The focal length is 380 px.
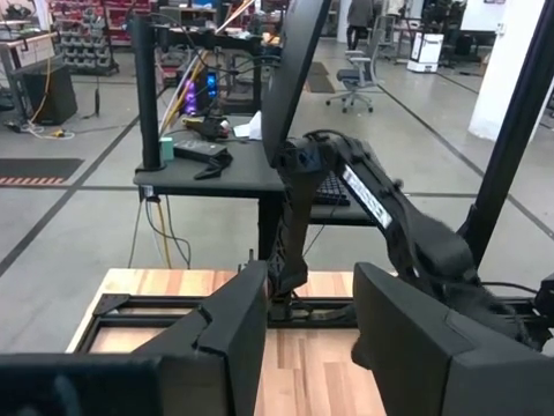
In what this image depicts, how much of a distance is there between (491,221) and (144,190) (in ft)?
2.566

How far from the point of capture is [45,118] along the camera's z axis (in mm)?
3683

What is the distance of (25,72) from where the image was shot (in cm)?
344.8

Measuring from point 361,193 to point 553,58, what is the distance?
324 millimetres

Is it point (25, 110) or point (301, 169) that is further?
point (25, 110)

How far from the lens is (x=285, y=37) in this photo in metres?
1.063

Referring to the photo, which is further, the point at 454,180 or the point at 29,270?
the point at 454,180

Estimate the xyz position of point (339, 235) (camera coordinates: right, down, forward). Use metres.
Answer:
(0.401, 0.172, 2.381)

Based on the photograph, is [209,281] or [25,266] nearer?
[209,281]

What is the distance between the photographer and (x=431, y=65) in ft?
20.273

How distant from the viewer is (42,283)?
1.863 m

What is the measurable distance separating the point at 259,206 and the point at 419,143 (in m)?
3.319

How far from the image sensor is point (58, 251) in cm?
208.9

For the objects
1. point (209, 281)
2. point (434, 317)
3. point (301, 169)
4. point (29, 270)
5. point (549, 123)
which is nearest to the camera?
point (434, 317)

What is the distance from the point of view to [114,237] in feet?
7.267

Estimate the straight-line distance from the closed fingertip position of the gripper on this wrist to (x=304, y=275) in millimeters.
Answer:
606

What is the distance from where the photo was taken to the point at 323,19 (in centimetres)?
75.4

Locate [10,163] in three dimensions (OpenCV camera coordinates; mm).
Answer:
(-2135, -357, 2981)

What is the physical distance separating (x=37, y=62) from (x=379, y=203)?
4.320 m

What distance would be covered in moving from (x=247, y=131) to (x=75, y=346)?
0.840 m

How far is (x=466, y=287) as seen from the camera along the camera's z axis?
40.2 cm

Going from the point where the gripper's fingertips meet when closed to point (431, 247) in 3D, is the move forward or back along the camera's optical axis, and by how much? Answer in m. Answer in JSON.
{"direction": "forward", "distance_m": 0.294}

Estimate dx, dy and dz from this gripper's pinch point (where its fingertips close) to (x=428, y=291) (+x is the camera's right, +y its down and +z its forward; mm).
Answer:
(153, 70, 290)

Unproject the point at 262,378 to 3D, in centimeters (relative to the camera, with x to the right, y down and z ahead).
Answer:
(-2.6, 31.2, 68.1)

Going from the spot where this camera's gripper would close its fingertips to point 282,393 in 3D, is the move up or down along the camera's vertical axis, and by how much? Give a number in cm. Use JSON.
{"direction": "down", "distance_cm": 30.7}

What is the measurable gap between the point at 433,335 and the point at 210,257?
209.1 centimetres

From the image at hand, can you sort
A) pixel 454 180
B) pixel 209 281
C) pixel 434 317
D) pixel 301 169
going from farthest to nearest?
pixel 454 180
pixel 209 281
pixel 301 169
pixel 434 317
